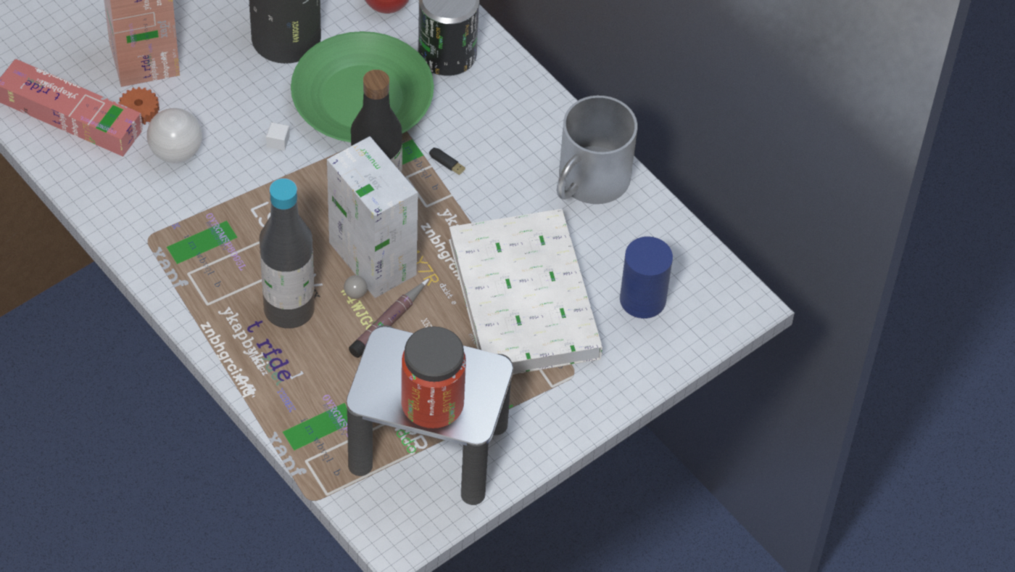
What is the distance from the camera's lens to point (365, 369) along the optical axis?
300.4cm

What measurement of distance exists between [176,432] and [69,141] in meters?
0.85

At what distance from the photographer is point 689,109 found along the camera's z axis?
11.491ft

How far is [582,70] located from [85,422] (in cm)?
97.1

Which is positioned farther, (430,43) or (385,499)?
(430,43)

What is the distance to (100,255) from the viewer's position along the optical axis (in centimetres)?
323.5

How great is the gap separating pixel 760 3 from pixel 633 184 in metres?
0.27

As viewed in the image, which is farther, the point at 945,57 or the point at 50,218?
the point at 50,218

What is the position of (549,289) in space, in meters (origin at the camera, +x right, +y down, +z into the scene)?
(0.049, 0.004, 3.197)

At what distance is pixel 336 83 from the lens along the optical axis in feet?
11.12

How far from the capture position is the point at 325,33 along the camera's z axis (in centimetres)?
344.1

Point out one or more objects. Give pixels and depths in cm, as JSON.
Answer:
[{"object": "plug", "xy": [446, 160], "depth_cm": 332.1}, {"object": "book", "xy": [525, 291], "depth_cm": 319.4}]

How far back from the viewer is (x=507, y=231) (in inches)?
127.64

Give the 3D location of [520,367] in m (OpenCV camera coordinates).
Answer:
(0.015, 0.094, 3.155)

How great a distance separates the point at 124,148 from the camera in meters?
3.31

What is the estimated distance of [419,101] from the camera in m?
3.36

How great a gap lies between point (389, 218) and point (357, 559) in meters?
0.39

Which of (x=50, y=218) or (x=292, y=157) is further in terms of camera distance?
(x=50, y=218)
